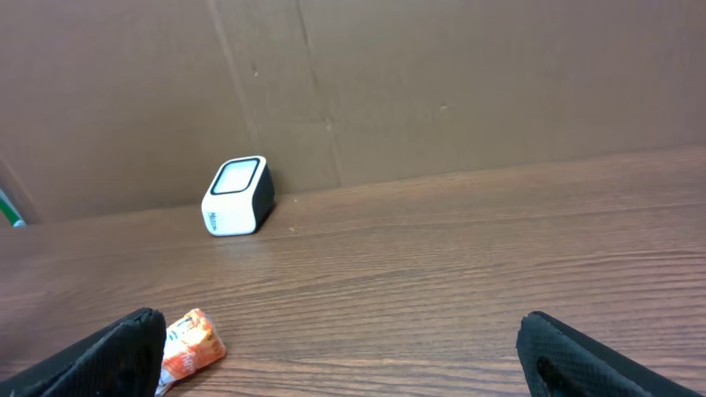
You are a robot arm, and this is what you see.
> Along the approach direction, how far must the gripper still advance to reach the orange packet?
Approx. 15.7cm.
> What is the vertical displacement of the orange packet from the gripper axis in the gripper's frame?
18.0cm down.
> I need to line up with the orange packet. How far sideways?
13.8cm to the left or so.
